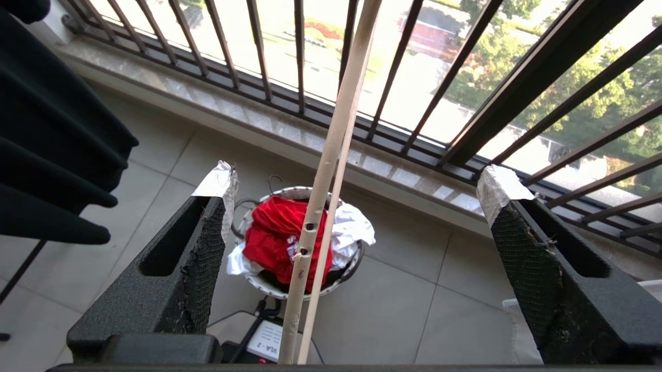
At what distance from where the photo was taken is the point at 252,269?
3.351 feet

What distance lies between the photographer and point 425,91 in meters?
0.909

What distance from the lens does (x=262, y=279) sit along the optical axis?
105.8cm

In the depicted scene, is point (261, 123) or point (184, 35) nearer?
point (184, 35)

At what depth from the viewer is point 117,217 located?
1.391 m

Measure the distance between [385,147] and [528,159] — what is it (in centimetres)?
43.8

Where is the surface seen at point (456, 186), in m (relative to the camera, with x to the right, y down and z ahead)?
(0.438, 0.004, 1.180)

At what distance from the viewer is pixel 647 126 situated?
0.713 m

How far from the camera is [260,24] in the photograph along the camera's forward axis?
901 mm

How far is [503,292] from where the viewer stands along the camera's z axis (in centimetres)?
133.2

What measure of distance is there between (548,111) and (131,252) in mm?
1509

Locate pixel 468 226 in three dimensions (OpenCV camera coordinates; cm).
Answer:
(52.9, 15.9, 130.3)

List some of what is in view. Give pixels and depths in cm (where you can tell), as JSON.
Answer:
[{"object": "hanger", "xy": [331, 155]}, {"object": "laundry basket", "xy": [269, 286], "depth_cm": 103.3}, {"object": "white garment", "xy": [354, 230], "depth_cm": 102.7}]

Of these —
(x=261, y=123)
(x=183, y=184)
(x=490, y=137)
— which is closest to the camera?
(x=490, y=137)

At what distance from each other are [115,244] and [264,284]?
2.470 feet

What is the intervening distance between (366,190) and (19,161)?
3.459 ft

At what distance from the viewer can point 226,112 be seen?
4.065 feet

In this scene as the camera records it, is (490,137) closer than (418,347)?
Yes
